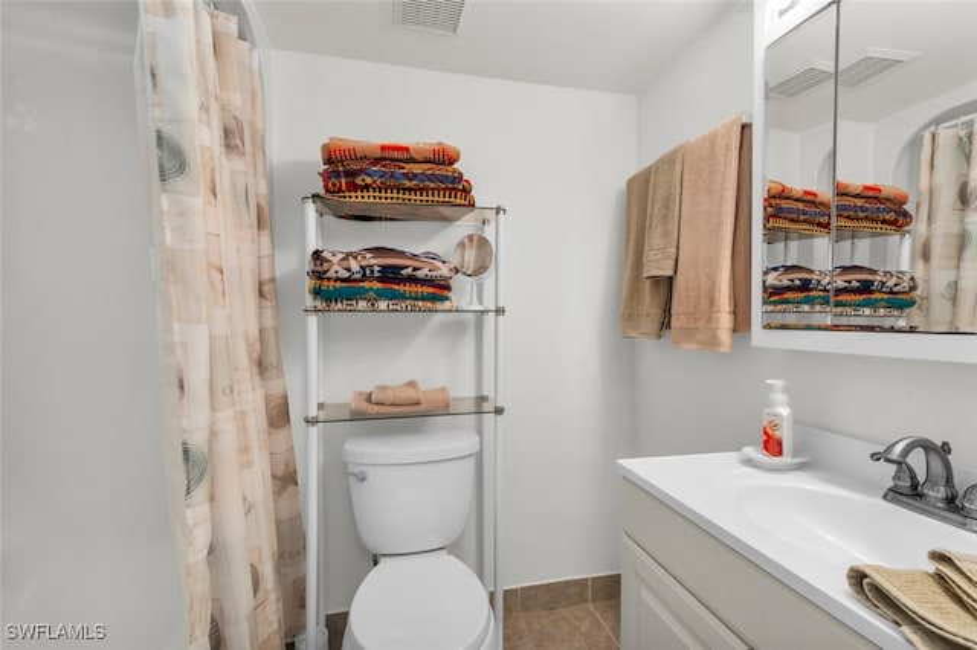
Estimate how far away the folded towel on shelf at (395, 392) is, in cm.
167.0
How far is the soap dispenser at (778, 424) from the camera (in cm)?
123.6
